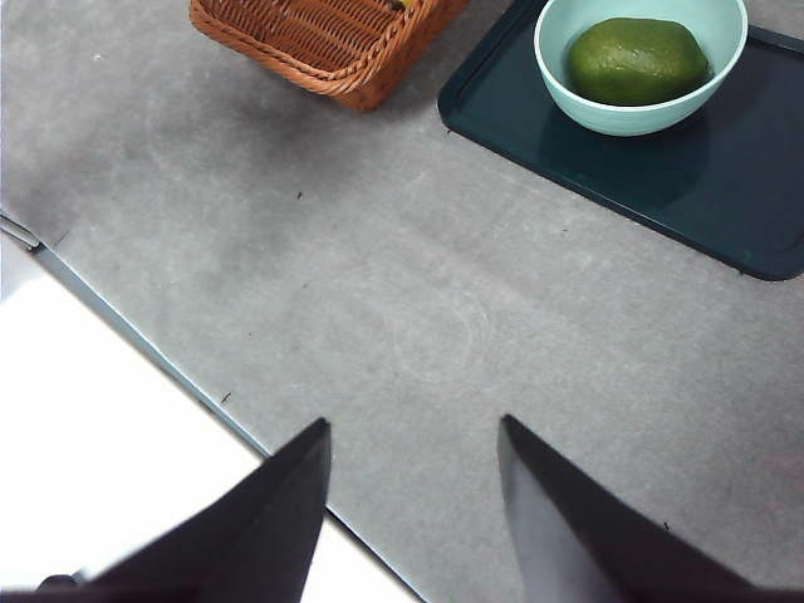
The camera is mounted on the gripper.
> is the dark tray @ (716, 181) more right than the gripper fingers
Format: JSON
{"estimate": true}
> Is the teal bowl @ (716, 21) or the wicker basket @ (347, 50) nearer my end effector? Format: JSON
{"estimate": "teal bowl"}
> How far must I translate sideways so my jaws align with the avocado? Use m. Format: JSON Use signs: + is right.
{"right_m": 0.127}
